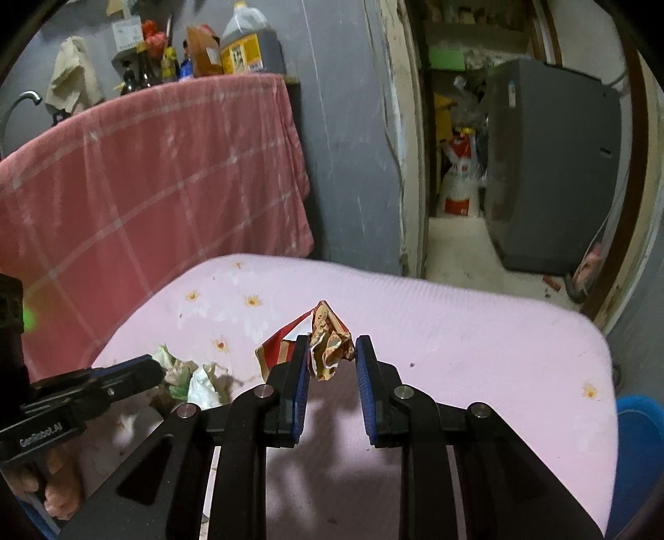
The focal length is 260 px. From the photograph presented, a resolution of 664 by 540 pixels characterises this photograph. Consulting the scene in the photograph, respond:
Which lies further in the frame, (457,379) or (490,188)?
(490,188)

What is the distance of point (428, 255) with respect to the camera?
42.64 inches

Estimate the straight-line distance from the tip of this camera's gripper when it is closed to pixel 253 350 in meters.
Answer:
0.077

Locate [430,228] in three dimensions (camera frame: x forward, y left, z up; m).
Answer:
(1.262, -0.534, 0.255)

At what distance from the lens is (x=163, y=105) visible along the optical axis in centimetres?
21.3

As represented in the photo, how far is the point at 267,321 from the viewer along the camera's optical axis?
198mm

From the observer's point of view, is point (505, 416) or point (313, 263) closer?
point (505, 416)

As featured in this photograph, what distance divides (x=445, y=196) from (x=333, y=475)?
1.478 meters

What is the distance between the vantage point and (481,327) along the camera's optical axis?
0.158 m

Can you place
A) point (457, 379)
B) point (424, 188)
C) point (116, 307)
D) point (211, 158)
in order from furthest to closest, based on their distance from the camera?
point (424, 188) > point (211, 158) > point (116, 307) > point (457, 379)

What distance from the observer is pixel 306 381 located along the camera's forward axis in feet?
0.320

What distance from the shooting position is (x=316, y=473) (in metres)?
0.103

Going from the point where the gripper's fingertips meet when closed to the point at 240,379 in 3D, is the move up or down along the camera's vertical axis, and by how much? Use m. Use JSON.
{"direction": "down", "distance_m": 0.034}

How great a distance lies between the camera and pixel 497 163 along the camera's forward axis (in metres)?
0.890

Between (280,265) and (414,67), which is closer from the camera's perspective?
(280,265)

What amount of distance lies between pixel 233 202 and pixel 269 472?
36.8cm

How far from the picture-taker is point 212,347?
0.596ft

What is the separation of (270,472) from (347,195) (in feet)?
1.913

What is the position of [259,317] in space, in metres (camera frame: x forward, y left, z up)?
(0.202, 0.057, -0.033)

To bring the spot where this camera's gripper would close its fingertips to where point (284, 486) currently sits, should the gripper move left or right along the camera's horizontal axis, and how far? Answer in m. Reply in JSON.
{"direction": "left", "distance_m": 0.024}

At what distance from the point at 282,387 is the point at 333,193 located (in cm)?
57.9

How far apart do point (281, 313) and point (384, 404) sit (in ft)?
0.467

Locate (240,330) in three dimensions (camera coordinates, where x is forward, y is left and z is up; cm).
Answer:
(19.3, 7.1, -4.3)

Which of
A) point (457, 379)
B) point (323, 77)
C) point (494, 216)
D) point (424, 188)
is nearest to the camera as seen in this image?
point (457, 379)

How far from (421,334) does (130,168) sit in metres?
0.337

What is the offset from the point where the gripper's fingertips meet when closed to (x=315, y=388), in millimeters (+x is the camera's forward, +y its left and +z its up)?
(19, 10, -33)

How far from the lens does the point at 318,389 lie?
0.147 meters
